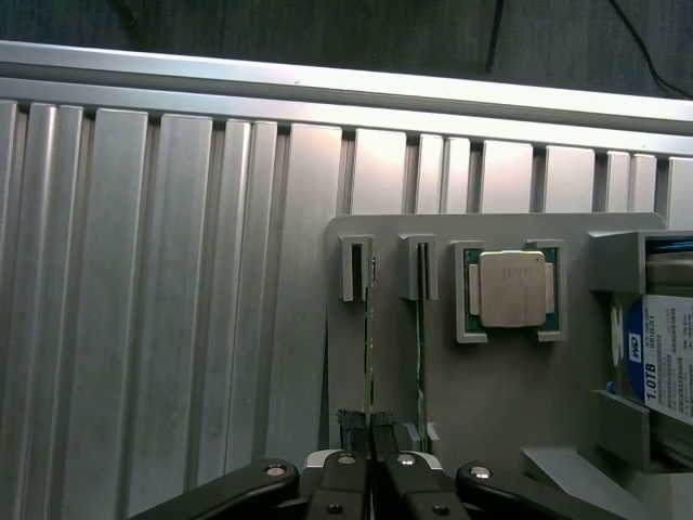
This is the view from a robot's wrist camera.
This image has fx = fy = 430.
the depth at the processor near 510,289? 24 cm
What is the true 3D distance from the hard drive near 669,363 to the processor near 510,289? 8 cm
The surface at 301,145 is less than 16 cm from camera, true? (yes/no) no
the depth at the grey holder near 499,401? 25 cm
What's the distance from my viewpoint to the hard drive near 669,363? 20 cm
